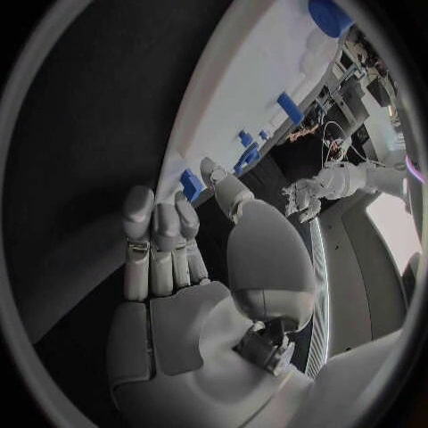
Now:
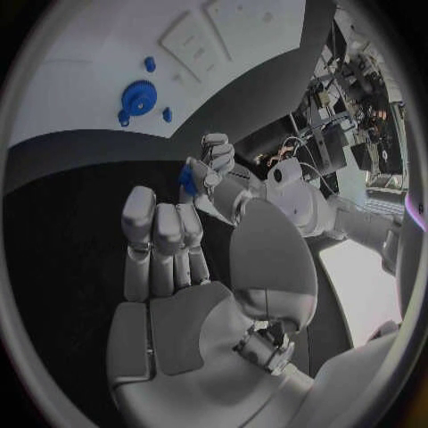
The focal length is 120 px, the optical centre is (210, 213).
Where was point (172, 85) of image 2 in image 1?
[261, 143]
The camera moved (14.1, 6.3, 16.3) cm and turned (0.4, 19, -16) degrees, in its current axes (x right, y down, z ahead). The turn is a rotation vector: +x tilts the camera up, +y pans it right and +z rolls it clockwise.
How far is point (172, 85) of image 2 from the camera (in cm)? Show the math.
In image 1: (261, 143)
Lens distortion: too large to triangulate
Estimated depth ≈ 16.2 cm
